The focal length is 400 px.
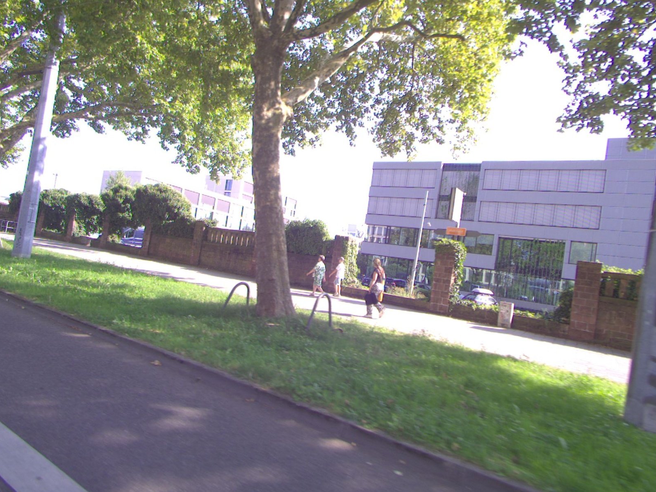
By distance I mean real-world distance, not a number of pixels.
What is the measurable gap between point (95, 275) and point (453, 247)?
1187cm

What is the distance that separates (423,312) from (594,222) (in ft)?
119

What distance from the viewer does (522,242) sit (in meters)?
44.9

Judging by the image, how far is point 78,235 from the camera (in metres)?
30.6

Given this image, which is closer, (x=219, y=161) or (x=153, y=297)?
(x=153, y=297)

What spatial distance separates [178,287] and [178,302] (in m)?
3.07

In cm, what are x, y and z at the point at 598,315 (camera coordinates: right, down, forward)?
(854, 211, 1237)

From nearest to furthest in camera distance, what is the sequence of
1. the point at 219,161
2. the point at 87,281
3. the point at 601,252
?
the point at 87,281, the point at 219,161, the point at 601,252

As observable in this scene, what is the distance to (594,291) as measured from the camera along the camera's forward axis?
12.5 metres

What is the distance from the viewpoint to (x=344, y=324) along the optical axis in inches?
351

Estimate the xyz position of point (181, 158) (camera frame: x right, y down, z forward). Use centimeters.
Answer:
(-806, -468, 2288)

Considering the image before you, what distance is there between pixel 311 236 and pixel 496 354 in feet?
38.8

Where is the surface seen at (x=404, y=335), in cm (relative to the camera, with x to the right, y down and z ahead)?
(167, 190, 874)

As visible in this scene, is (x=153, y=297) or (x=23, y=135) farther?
(x=23, y=135)

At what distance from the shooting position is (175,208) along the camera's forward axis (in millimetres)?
25021

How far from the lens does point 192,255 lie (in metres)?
23.0

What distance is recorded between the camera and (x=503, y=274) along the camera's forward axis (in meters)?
45.7

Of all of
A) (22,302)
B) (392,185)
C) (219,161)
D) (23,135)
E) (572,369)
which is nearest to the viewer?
(22,302)

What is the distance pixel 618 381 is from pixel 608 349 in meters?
5.13

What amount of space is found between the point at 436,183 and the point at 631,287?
4046cm

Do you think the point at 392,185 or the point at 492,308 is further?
the point at 392,185

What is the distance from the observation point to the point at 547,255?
43.3 metres

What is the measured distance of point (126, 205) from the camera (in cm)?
2764
